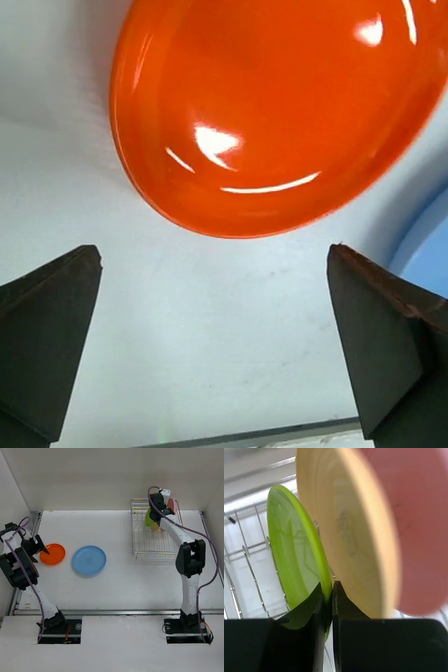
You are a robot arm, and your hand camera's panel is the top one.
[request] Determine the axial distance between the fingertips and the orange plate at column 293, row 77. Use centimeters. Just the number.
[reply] 7.4
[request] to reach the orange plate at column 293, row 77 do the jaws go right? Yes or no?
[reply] Yes
